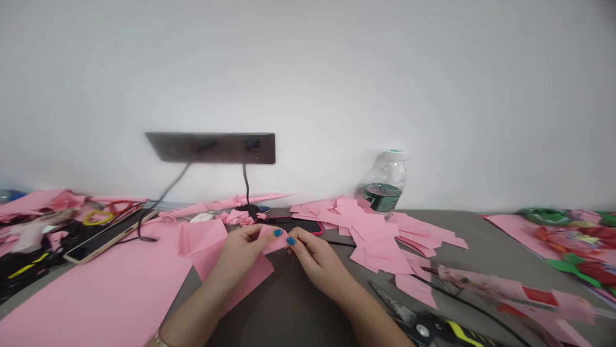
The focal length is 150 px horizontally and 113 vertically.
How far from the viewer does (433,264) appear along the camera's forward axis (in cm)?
30.8

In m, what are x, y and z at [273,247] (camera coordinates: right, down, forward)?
(-0.053, 0.151, 0.230)

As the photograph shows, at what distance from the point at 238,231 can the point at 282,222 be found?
0.675 feet

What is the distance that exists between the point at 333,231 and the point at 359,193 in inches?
5.04

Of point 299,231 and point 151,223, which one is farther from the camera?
point 151,223

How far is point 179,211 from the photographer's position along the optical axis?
0.328m

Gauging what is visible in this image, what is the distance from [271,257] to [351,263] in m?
0.139

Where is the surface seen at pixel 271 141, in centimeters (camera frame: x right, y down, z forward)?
(-7.1, -8.0, 28.8)

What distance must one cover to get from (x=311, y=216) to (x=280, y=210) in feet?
0.291

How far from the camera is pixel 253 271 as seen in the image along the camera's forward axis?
0.795 ft

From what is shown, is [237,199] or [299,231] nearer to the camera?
[299,231]

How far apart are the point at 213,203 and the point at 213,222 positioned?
58 millimetres

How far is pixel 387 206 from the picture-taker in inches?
13.80

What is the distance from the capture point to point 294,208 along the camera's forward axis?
1.362 feet

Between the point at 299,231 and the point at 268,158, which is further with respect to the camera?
the point at 268,158

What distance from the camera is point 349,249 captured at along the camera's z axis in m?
0.309

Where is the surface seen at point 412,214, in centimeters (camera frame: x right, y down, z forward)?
(25.4, 13.7, 45.0)

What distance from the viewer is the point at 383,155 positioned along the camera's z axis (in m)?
0.328

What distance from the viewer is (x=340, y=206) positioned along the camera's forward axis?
1.272 feet

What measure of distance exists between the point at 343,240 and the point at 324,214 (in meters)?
0.080

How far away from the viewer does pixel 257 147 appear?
291mm
